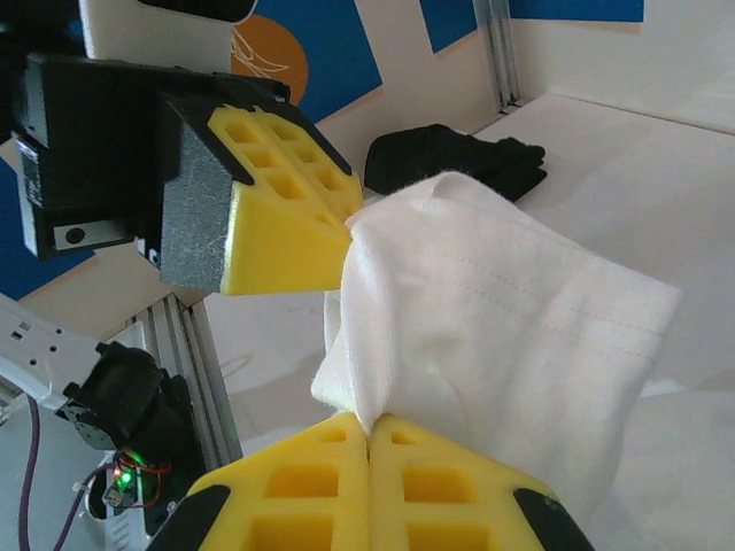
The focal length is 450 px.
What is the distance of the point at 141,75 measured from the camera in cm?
13.3

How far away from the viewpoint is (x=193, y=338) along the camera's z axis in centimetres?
66.9

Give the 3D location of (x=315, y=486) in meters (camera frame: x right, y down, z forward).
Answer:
(-0.008, 0.034, 0.072)

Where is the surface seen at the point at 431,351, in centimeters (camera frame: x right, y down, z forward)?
(1.6, 1.8, 10.8)

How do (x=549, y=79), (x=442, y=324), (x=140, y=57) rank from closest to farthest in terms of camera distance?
(x=442, y=324) → (x=140, y=57) → (x=549, y=79)

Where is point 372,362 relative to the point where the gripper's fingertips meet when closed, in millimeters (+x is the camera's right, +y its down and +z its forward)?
(0, -15, 5)

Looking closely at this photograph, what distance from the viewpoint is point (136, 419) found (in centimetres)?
43.8

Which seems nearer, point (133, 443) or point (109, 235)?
point (109, 235)

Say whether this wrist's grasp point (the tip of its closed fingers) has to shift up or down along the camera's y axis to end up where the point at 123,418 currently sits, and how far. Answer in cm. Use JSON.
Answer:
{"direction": "down", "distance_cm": 10.2}

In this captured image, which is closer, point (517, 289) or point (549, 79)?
point (517, 289)

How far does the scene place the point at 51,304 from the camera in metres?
0.687

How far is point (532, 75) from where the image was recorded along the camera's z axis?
809 millimetres

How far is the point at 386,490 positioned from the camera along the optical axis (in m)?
0.063

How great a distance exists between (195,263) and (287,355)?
44.1 cm

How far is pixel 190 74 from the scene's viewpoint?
0.474 feet

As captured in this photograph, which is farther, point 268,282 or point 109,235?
point 109,235

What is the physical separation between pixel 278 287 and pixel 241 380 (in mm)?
466

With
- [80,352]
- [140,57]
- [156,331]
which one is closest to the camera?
[140,57]

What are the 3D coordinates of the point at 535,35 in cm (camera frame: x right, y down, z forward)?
(28.5, -40.3, 74.8)

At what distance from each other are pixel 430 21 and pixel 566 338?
77.5 cm

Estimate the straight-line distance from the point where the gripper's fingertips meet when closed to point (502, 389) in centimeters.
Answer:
3.9

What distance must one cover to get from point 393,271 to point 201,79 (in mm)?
95

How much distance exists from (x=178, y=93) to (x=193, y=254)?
0.168 ft

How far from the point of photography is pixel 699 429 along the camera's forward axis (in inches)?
13.42

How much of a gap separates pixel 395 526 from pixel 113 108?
0.136 meters

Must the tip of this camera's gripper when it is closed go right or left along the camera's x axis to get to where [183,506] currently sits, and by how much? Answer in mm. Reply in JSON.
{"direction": "left", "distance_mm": 25}

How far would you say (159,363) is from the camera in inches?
25.45
